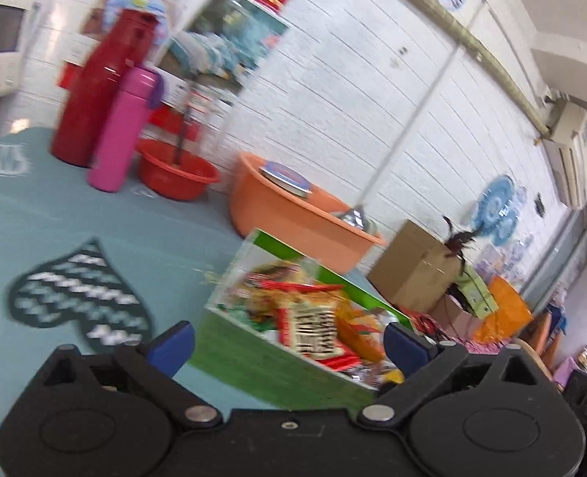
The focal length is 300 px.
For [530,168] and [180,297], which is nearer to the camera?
[180,297]

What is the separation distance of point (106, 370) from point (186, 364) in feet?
0.592

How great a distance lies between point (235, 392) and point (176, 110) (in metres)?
0.496

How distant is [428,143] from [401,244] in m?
0.338

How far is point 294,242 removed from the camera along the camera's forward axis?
0.529 metres

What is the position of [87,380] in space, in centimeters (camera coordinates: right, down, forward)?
(-5.7, 3.8, 6.1)

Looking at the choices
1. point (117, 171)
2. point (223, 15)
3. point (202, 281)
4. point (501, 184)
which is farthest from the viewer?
point (501, 184)

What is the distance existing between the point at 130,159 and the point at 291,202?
27.0cm

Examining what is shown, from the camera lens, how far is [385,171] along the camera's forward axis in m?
0.824

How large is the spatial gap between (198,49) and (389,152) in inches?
22.37

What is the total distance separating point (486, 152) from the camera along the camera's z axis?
0.932 m

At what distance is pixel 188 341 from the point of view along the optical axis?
0.113m

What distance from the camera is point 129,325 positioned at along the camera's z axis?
0.760 ft

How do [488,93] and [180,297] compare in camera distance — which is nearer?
[180,297]

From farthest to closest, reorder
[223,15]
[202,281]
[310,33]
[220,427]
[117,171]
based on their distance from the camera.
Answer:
[310,33], [223,15], [117,171], [202,281], [220,427]

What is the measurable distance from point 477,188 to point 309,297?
1043 millimetres

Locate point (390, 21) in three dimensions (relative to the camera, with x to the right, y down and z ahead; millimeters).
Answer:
(248, -559, 592)

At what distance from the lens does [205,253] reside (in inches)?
16.41

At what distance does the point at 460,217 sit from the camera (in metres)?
1.051

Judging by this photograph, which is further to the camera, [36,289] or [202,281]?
[202,281]

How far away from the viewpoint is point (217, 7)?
17.98 inches

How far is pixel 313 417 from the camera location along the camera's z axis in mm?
59

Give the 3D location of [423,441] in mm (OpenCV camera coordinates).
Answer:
(27, 41, 47)
